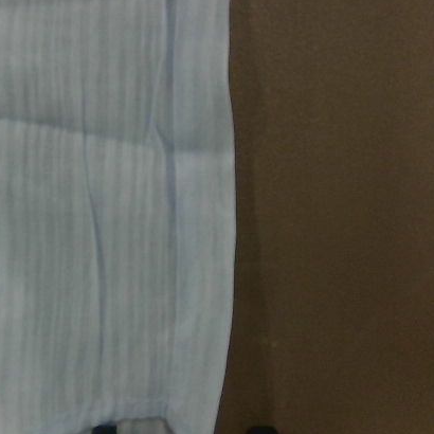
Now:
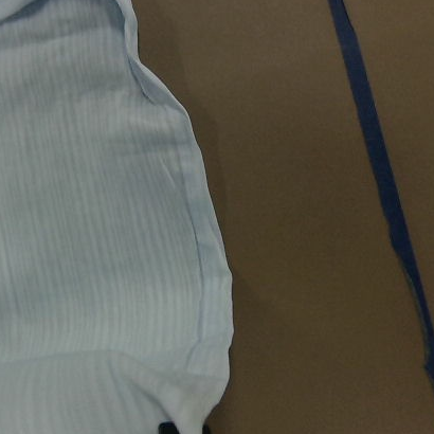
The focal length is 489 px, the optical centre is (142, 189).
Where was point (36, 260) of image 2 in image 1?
out of view
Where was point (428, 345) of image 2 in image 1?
out of view
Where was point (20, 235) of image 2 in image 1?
out of view
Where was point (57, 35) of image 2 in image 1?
out of view
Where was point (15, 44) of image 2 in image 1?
out of view
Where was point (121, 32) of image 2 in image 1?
out of view
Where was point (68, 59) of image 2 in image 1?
out of view
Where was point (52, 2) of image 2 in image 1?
out of view
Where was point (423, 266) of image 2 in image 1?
out of view
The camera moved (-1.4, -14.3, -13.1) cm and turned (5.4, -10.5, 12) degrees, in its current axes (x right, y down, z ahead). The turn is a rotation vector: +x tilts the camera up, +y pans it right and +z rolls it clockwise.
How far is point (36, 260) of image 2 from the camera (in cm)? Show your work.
Same point in image 1: out of view, so can't triangulate
Depth ≈ 30.4 cm
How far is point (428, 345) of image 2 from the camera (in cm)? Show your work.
Same point in image 1: out of view, so can't triangulate
Depth ≈ 25.8 cm
